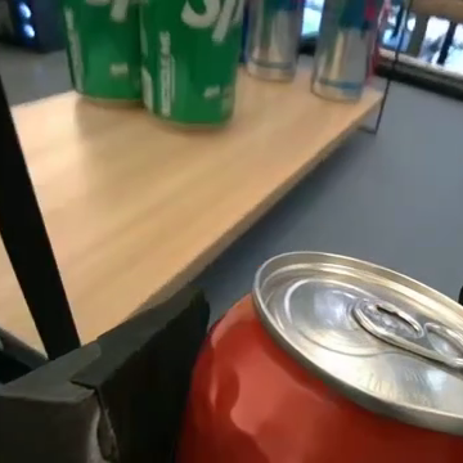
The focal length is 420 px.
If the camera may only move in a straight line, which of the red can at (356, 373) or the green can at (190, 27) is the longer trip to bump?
the green can
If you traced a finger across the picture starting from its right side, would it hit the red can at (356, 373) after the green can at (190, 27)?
no
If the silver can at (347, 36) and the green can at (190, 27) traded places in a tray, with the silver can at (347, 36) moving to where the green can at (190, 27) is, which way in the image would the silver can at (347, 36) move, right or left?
left
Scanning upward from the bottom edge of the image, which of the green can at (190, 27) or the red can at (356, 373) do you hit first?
the red can
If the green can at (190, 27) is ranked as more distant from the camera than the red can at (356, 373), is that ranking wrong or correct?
correct
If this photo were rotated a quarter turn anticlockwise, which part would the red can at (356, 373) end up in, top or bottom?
top
